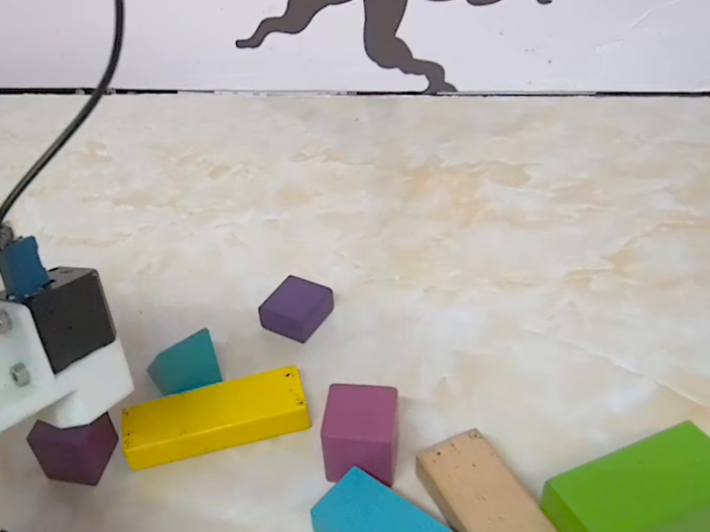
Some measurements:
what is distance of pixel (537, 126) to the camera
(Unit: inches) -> about 20.8in
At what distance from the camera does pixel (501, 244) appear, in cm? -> about 42.7cm
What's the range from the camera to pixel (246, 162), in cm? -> about 52.9cm
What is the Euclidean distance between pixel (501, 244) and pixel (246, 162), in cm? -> about 20.5cm
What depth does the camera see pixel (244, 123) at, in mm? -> about 577mm
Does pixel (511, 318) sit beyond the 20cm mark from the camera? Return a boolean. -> true
